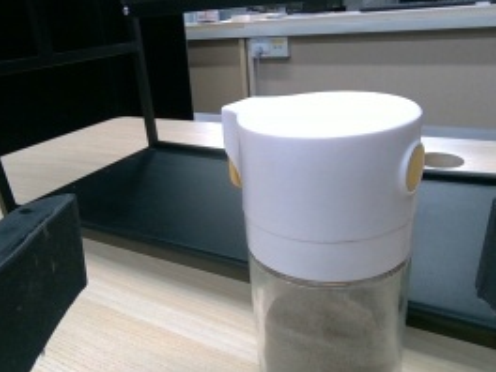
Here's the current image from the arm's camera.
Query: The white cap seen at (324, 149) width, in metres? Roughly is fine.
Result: The white cap seen at (324, 149): about 0.05 metres.
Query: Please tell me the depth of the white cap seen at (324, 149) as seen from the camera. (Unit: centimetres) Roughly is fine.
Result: The camera is 11 centimetres from the white cap seen at (324, 149).
